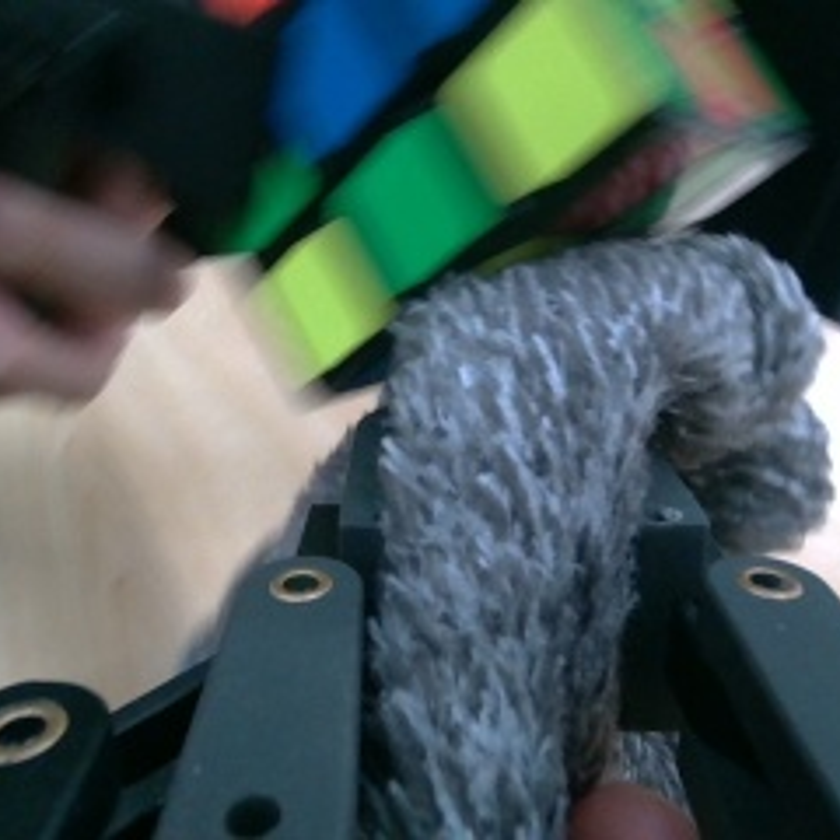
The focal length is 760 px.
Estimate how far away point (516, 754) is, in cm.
6.6
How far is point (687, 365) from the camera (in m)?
0.087
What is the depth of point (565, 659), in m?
0.073
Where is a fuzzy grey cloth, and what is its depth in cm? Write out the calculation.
Position in the image: (624, 344)
Opposite edges: (598, 246), (598, 775)
Span in the image = 775 - 246 = 529 px
Physical span ~ 5.5 cm
Distance = focal length * physical span / span in the image = 760 * 5.5 / 529 = 7.9 cm
